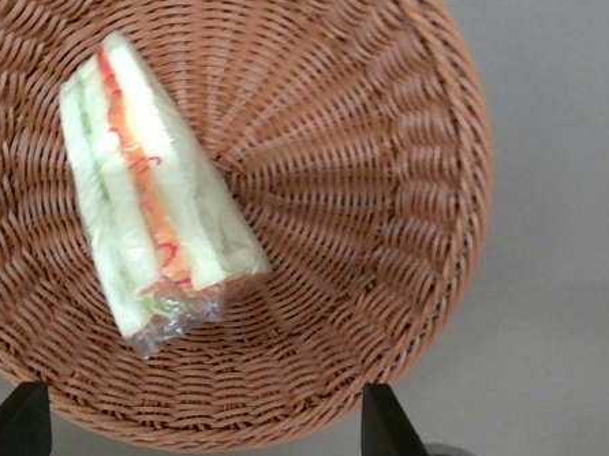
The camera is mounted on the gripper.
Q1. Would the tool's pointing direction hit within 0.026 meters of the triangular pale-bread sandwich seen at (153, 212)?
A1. No

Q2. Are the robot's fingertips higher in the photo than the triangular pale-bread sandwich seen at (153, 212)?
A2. No

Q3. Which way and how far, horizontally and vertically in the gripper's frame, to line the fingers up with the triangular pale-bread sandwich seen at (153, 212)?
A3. 2.5 centimeters left and 4.8 centimeters up

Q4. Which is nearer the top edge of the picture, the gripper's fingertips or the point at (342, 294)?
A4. The point at (342, 294)

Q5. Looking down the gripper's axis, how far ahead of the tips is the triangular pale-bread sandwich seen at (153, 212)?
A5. 5.3 centimeters

